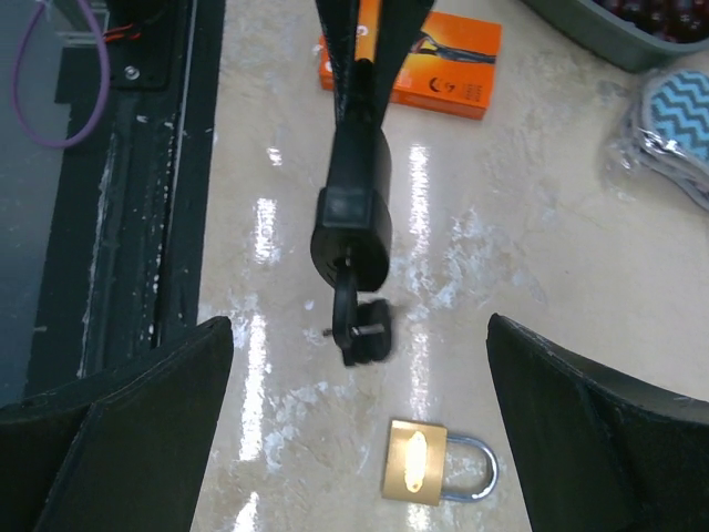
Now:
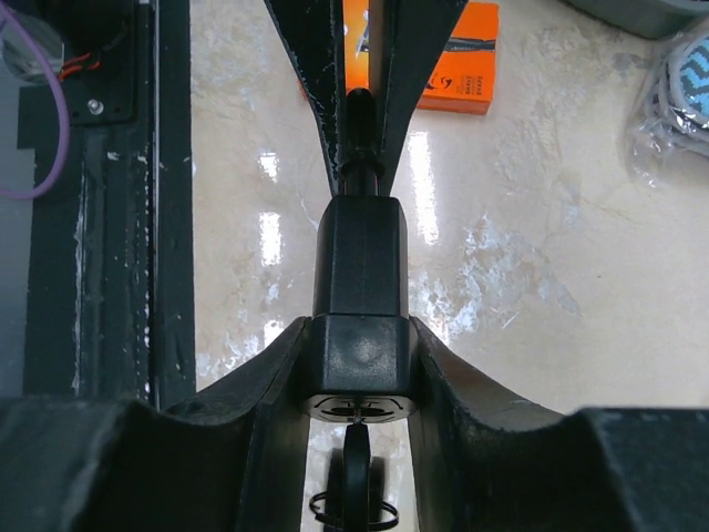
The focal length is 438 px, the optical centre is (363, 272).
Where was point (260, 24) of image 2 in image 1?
[289, 18]
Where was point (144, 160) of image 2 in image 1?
[171, 125]
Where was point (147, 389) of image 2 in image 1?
[151, 331]
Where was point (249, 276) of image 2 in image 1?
[256, 239]
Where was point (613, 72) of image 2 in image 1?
[596, 96]
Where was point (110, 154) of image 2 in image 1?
[139, 117]
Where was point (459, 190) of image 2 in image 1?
[451, 183]
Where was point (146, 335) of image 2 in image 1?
[155, 282]
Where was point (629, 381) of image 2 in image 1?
hidden
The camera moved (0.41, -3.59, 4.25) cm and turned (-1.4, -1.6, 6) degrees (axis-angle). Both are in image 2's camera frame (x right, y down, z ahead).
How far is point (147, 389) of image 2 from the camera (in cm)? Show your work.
Match in image 1: (151, 331)
Lens distortion: small
Corrected for the turn = (151, 331) rotated by (1.4, 1.6, -6) degrees = (173, 340)
Parallax in y = 340 - 389 = -49 px
Pixels from centre = 340 - 272 = 68 px
Depth = (focal length * move down - pixels from centre * move ahead) / parallax = (438 * (-3.59) - 68 * 4.25) / (-49) = (-1572.42 - 289) / (-49) = -1861.42 / (-49) = 38.0 cm
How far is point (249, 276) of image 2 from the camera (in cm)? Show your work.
Match in image 1: (256, 239)
Lens distortion: small
Corrected for the turn = (256, 239) rotated by (1.4, 1.6, -6) degrees = (265, 239)
Parallax in y = 239 - 276 = -37 px
Pixels from centre = 239 - 272 = -33 px
Depth = (focal length * move down - pixels from centre * move ahead) / parallax = (438 * (-3.59) - (-33) * 4.25) / (-37) = (-1572.42 - (-140.25)) / (-37) = -1432.17 / (-37) = 38.7 cm
